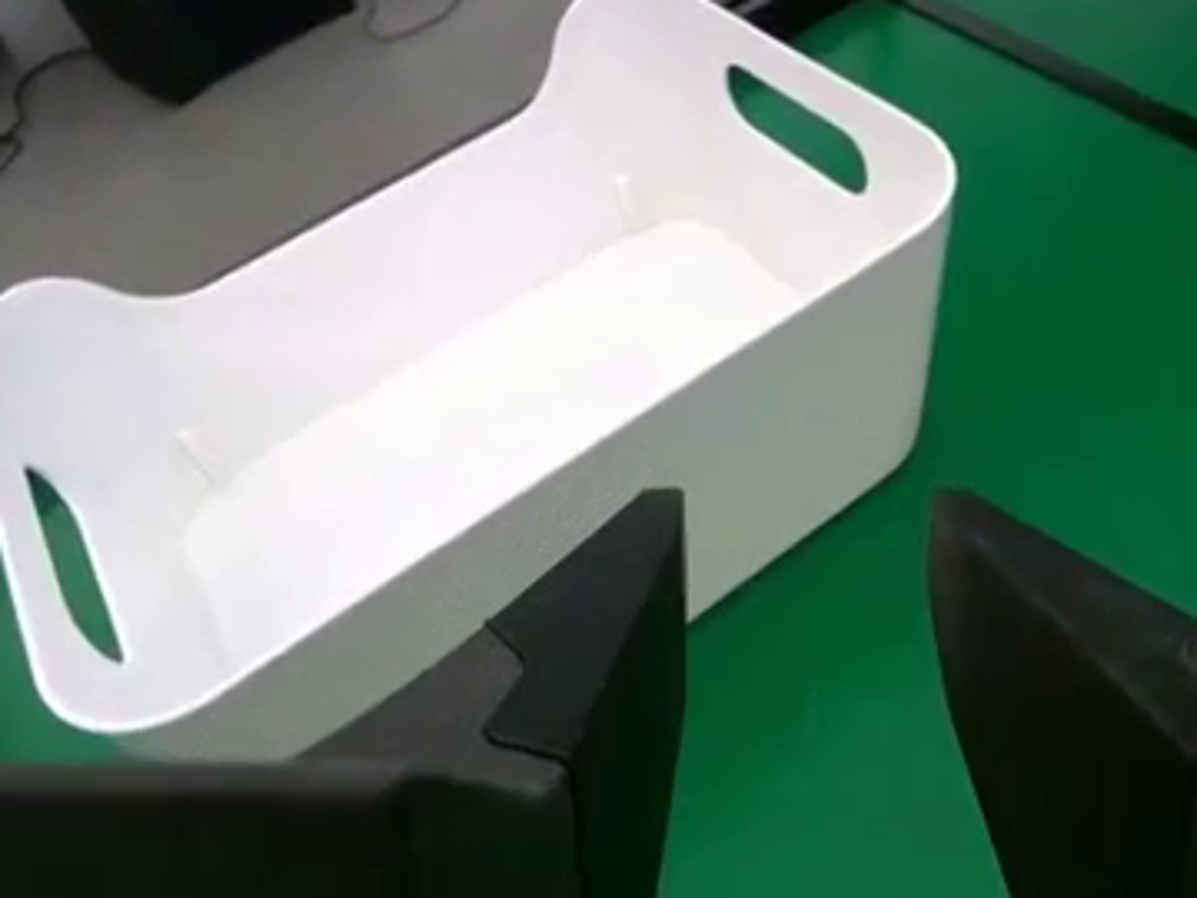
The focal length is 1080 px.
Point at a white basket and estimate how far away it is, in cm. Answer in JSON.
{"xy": [467, 367], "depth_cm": 31.3}
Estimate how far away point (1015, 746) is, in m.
0.08
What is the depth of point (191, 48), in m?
2.29
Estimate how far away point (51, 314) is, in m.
0.25
